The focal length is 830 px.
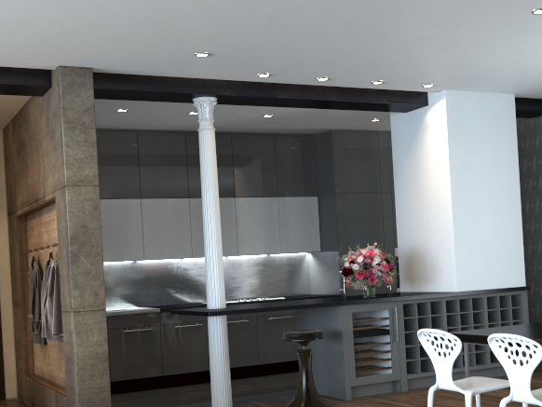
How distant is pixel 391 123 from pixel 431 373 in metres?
2.85

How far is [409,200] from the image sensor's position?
9.02 meters

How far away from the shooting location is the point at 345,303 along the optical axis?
771 centimetres

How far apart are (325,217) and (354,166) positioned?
750 millimetres

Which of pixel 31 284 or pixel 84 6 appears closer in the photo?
pixel 84 6

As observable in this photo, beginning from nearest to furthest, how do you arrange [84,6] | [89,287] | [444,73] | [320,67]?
[84,6] → [89,287] → [320,67] → [444,73]

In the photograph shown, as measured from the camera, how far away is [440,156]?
28.0ft

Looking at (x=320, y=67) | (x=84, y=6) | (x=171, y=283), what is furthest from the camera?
(x=171, y=283)

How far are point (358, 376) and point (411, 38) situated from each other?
319cm

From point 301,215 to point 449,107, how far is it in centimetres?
283

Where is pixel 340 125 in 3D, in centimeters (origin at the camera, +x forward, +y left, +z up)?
(1025, -86, 96)

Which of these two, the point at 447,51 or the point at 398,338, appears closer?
the point at 447,51

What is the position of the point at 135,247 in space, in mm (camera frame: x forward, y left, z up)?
(9632, 1575, -512)

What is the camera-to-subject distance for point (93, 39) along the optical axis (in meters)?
6.07

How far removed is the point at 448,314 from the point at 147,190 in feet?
12.4

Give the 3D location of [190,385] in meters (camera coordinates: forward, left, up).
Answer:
(9.37, 0.93, -2.08)

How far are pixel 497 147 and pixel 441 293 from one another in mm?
1712

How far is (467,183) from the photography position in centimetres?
849

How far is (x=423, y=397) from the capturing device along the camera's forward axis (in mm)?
7573

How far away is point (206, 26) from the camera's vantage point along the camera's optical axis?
19.4ft

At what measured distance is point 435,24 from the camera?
615cm

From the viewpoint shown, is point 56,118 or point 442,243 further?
point 442,243

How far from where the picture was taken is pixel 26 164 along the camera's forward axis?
814 centimetres
